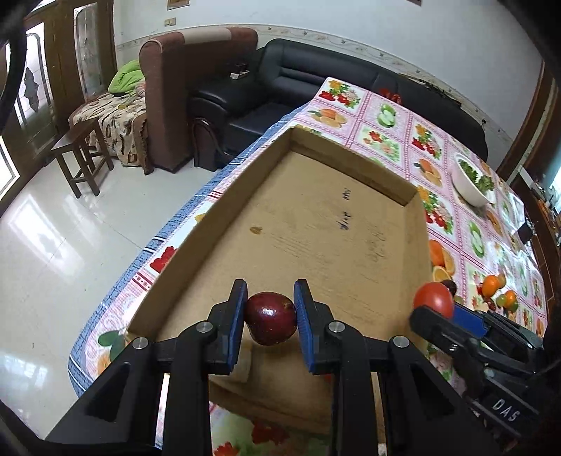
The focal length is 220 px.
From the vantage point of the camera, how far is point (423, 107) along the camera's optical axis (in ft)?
3.264

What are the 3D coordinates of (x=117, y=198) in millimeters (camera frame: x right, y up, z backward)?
(-1051, 221, -1215)

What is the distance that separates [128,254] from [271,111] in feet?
3.961

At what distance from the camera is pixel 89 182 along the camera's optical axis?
1.090m

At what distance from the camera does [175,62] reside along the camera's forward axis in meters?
0.803

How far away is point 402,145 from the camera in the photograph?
392mm

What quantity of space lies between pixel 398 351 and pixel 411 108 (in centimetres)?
154.6

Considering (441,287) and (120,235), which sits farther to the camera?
(120,235)

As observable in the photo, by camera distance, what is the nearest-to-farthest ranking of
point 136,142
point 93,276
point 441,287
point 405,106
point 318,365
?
point 318,365 → point 441,287 → point 93,276 → point 405,106 → point 136,142

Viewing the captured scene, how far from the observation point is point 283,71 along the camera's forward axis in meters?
1.213

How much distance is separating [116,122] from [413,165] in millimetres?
1714

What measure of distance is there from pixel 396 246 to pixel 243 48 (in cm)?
167.9

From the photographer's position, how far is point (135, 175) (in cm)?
134.8

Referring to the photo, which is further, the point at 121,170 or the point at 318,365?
the point at 121,170

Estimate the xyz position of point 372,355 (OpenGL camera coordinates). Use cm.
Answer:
(3.9, -4.8, -6.6)

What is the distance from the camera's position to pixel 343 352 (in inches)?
2.55

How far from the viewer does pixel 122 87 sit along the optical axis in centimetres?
141.4
